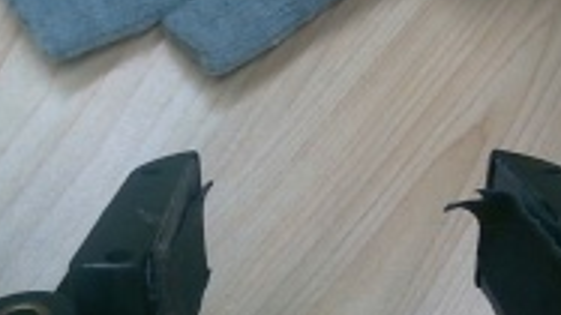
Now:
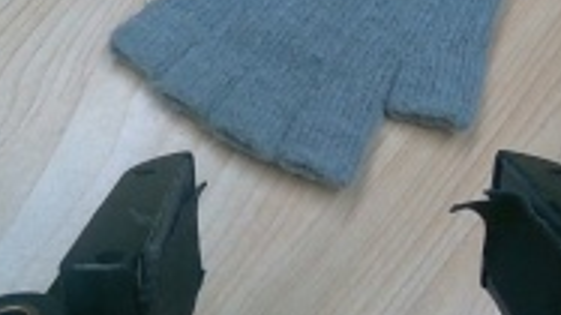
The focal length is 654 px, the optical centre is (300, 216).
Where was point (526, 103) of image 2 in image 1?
[492, 35]
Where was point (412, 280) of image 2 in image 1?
[366, 218]
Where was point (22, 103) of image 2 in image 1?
out of view
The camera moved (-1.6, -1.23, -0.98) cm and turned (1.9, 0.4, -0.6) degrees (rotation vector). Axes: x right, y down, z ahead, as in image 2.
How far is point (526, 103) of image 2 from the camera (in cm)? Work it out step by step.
Same point in image 1: (492, 35)
Lens distortion: small
Without the rotation = (492, 35) rotated by (-1.9, -0.4, 0.6) degrees = (487, 60)
Parallax in y = 60 - 103 = -43 px
Pixels from centre = 60 - 216 = -156 px
Depth = (focal length * move down - pixels from centre * move ahead) / parallax = (654 * (-1.23) - (-156) * (-0.98)) / (-43) = (-804.42 - 152.88) / (-43) = -957.3 / (-43) = 22.3 cm
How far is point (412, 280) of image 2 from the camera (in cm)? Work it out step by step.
Same point in image 1: (366, 218)
Lens distortion: small
Without the rotation = (366, 218) rotated by (-1.9, -0.4, 0.6) degrees = (361, 240)
Parallax in x = 361 - 412 = -51 px
Pixels from centre = 361 - 300 = 61 px
Depth = (focal length * move right - pixels from centre * move ahead) / parallax = (654 * (-1.6) - 61 * (-0.98)) / (-51) = (-1046.4 - (-59.78)) / (-51) = -986.62 / (-51) = 19.3 cm
